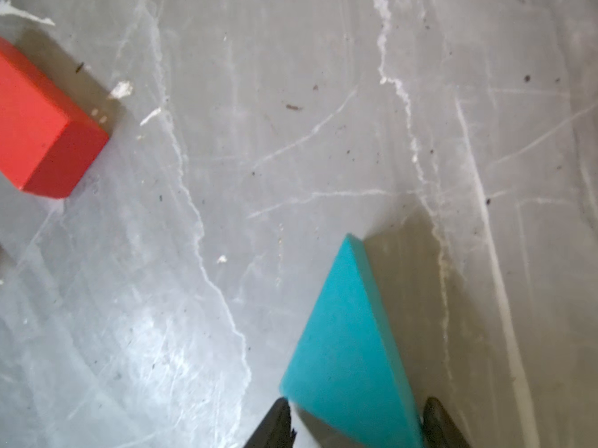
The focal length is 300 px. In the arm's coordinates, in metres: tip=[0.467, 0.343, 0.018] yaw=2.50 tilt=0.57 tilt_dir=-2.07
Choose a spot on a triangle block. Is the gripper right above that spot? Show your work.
Triangle block: at (349, 345)
Spot straight below the gripper: (345, 413)
Error right in the image: about 0.002 m
Error up in the image: about 0.021 m
Image right, in the arm's axes = (cos(yaw), sin(yaw)) = (cos(2.50), sin(2.50)) = (-0.801, 0.598)
Image up, in the arm's axes = (-sin(yaw), cos(yaw)) = (-0.598, -0.801)
Move = error right * image right + error up * image up = 0.002 * (-0.801, 0.598) + 0.021 * (-0.598, -0.801) = (-0.014, -0.016) m
Goal = tip + move = (0.467, 0.343) + (-0.014, -0.016) = (0.453, 0.327) m
Distance to move = sqrt((-0.014)^2 + (-0.016)^2) = 0.021 m
Lined up (within 0.02 m)? 0.021 >= 0.02, so no
